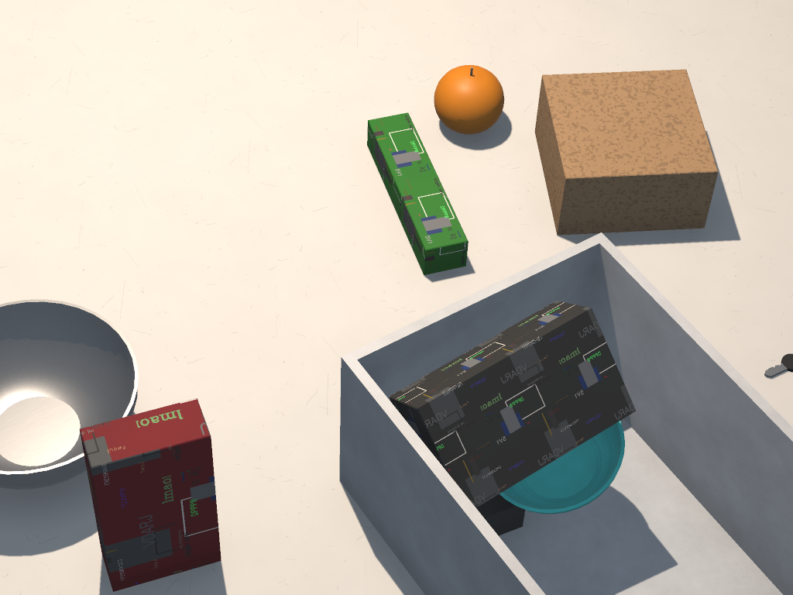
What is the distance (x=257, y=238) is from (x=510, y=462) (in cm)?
44.1

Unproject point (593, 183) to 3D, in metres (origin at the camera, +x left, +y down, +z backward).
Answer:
(-0.188, -0.109, -1.617)

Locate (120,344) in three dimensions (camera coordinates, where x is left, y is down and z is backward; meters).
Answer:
(0.241, 0.041, -1.480)

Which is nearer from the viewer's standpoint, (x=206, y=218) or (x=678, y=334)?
(x=678, y=334)

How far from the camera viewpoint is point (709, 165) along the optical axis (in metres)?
1.627

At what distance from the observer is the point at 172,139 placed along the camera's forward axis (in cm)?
174.0

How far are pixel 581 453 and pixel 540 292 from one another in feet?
0.459

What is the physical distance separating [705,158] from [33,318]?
25.60 inches

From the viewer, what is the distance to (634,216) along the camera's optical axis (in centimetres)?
165.8

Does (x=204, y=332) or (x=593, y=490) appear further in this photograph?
(x=204, y=332)

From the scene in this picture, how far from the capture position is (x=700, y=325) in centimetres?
159.8

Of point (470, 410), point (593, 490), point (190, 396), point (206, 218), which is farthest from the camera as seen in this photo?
point (206, 218)

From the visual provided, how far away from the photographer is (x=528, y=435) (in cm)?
132.6

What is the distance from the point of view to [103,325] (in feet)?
4.886

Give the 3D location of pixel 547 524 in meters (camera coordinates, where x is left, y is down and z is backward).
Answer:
(-0.129, 0.193, -1.442)

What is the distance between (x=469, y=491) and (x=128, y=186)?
1.851 feet

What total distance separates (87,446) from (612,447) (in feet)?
1.425

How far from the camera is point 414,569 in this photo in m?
1.393

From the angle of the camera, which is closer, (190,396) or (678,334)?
(678,334)

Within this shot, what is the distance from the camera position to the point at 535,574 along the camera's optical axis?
140.9 centimetres

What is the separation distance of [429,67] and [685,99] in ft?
0.959

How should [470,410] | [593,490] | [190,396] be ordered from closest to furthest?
1. [470,410]
2. [593,490]
3. [190,396]

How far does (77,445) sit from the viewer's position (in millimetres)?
1478
